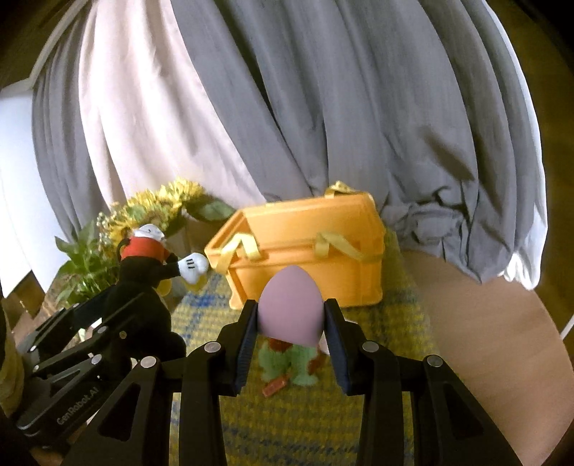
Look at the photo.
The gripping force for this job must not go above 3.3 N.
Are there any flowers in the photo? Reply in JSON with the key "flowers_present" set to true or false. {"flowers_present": true}
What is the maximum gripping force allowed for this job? The maximum gripping force allowed is 3.3 N.
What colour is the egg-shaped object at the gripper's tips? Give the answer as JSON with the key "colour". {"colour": "pink"}
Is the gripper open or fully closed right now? The gripper is open, with its fingers apart around an egg-shaped object.
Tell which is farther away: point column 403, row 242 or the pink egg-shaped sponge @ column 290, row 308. Point column 403, row 242
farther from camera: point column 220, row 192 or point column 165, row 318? Point column 220, row 192
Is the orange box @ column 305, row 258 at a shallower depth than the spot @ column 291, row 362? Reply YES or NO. NO
